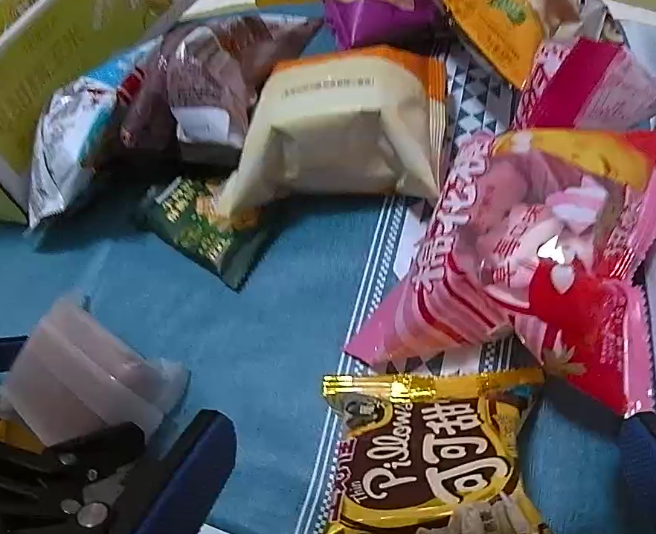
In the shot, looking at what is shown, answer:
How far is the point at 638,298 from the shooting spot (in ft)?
0.40

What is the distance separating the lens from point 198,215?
242 millimetres

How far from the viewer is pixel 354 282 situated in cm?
20.9

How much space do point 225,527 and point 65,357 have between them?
109 mm

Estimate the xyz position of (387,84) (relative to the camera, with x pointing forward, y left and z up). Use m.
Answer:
(0.192, -0.024, 0.081)

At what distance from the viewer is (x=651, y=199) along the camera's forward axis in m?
0.13

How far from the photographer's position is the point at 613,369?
0.373ft

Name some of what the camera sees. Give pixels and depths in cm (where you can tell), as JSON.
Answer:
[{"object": "yellow-green open cardboard box", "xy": [27, 39]}, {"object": "gold foil wafer packet", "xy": [430, 485], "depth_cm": 9.6}]

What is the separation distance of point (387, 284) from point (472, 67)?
0.17 m

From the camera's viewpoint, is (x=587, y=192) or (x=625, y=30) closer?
(x=587, y=192)

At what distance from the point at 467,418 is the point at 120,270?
215 millimetres

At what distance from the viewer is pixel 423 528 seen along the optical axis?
0.286ft

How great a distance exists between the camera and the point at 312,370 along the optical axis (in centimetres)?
19.4

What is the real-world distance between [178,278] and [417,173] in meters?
0.14

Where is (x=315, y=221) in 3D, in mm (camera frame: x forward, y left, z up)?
(230, 6, 23)

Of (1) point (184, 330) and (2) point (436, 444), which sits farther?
(1) point (184, 330)

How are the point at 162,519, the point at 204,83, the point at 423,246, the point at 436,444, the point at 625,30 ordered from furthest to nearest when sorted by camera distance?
the point at 625,30 > the point at 204,83 > the point at 423,246 > the point at 436,444 > the point at 162,519

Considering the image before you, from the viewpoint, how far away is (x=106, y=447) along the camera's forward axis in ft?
0.52
